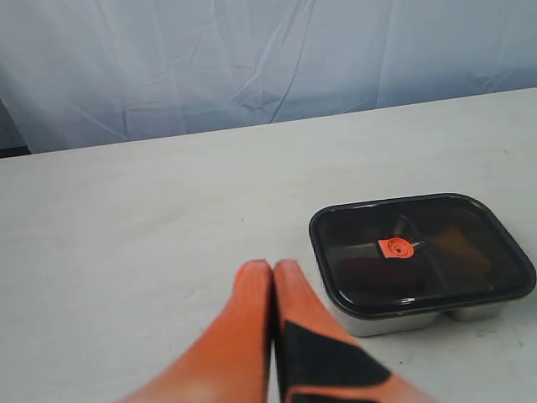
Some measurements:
**Question:** how far away is the lid from the camera in this shot
**Answer:** approx. 18.6 inches

**Question:** Planning a pinch grasp: is the lid narrower than the 7 inches finger gap? Return a boolean.
**Answer:** false

